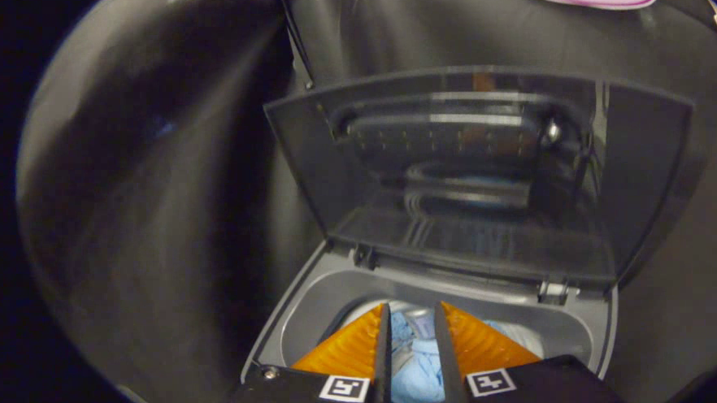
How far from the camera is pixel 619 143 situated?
0.325 feet

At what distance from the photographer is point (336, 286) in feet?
1.051

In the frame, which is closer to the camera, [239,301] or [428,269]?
[428,269]

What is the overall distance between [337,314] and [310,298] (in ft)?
0.160

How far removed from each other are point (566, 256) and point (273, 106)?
1.039 ft

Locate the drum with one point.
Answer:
(537,340)

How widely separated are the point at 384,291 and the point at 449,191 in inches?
6.90

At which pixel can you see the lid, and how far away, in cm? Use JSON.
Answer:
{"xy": [480, 173], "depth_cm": 17.0}

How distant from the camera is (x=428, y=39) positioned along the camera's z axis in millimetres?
301

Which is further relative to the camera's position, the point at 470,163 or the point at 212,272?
the point at 212,272

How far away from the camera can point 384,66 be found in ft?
1.177

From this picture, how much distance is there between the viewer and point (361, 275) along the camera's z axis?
0.306 metres

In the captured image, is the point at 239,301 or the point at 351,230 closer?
the point at 351,230

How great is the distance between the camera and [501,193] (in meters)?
0.175

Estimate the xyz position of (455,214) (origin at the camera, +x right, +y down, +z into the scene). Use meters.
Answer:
(0.081, 0.013, 0.212)

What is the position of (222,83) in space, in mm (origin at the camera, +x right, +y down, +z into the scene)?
(-211, -193, 319)

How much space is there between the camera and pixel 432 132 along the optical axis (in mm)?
164

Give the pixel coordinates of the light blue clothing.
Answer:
(410, 375)

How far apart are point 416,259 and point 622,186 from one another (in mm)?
215

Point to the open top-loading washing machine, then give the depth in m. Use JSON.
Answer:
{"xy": [309, 303], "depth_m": 0.296}

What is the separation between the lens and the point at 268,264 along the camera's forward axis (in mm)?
399
